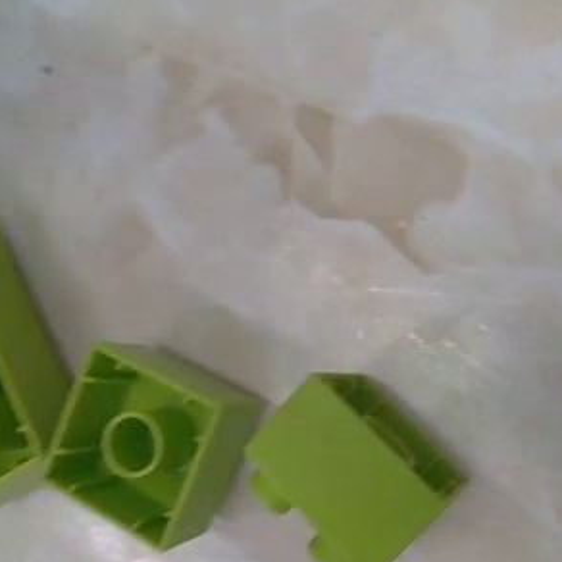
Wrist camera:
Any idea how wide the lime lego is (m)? 0.031 meters.
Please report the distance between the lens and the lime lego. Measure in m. 0.126 meters.
